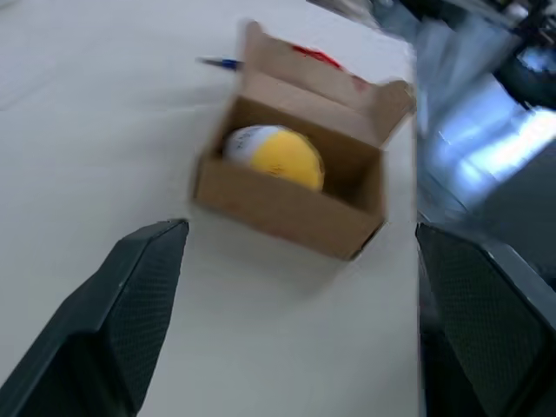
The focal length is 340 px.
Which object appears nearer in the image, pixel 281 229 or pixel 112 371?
pixel 112 371

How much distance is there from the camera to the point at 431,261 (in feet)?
0.315

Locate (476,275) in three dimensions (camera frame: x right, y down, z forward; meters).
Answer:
(0.043, 0.014, 0.073)

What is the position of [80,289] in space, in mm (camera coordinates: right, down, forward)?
(-37, 15, 64)

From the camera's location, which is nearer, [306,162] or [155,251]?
[155,251]

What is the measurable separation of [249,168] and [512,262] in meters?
0.189

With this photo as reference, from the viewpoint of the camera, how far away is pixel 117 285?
2.48 inches

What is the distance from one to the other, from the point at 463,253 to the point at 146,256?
71 millimetres

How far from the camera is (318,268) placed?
261 mm

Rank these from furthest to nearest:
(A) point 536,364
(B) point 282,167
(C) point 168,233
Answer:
1. (B) point 282,167
2. (C) point 168,233
3. (A) point 536,364

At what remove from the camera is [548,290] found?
0.062 m

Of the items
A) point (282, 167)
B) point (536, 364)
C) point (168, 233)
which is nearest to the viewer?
point (536, 364)

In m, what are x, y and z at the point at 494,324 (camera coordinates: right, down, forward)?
(0.043, 0.023, 0.066)

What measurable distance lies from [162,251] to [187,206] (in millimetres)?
189

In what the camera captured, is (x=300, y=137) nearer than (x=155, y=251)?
No

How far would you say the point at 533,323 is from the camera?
0.191ft

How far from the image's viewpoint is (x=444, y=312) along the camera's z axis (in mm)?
86

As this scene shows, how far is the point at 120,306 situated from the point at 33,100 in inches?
12.65

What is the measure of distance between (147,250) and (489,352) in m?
0.073

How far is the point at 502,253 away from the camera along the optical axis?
7.1cm

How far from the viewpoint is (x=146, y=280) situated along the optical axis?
0.070m

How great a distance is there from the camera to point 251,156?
259mm
